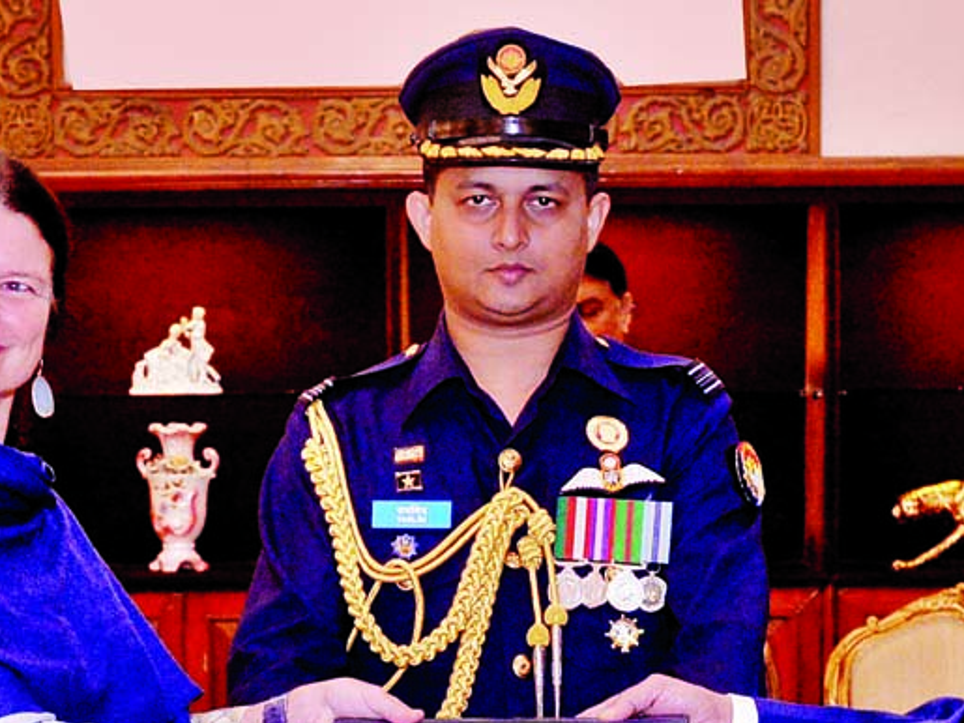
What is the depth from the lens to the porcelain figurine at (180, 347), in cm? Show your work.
Edges: (129, 390), (222, 390)
Physical size across the line of sight ~ 24.1 cm
Size in pixels = 222 - 129 = 93 px
Focal length ~ 1950 px
Distance = focal length * physical size / size in pixels = 1950 * 24.1 / 93 = 505.3 cm
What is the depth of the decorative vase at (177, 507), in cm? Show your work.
Edges: (172, 423), (176, 573)
Physical size across the line of sight ~ 38.1 cm
Size in pixels = sqrt((176 - 172)**2 + (573 - 423)**2) = 150 px
Distance = focal length * physical size / size in pixels = 1950 * 38.1 / 150 = 495.3 cm
